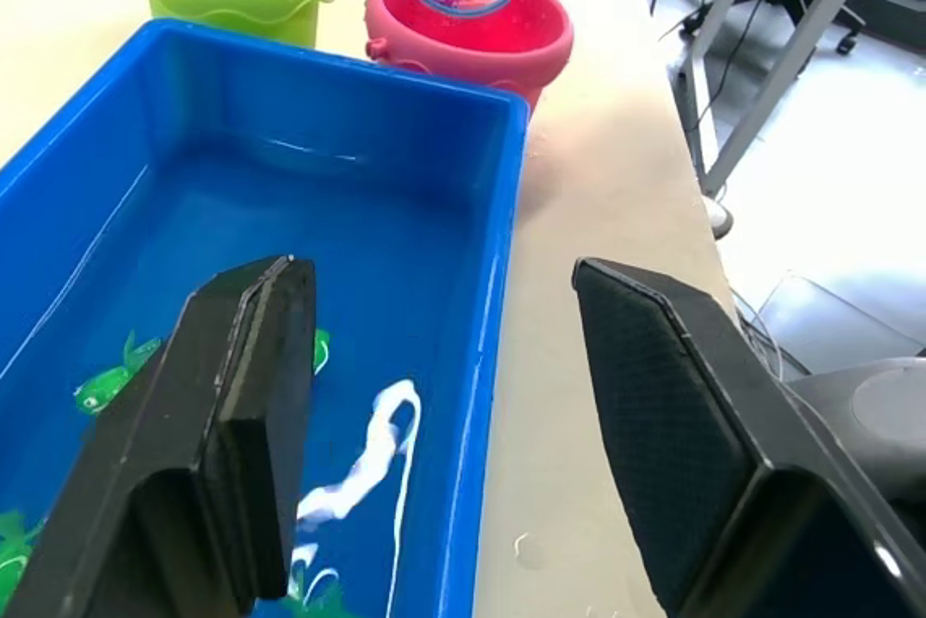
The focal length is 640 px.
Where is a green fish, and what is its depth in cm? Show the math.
Position in the image: (94, 393)
Edges: (80, 409), (143, 343)
Size in the image = sqrt((143 - 80)^2 + (409 - 343)^2) = 91 px
Physical size ≈ 3.4 cm
Depth = focal length * physical size / size in the image = 640 * 3.4 / 91 = 23.9 cm
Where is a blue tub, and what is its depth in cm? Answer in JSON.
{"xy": [210, 153], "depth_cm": 33.8}
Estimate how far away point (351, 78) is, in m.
0.300
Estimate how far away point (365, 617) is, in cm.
19.8
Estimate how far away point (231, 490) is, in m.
0.062
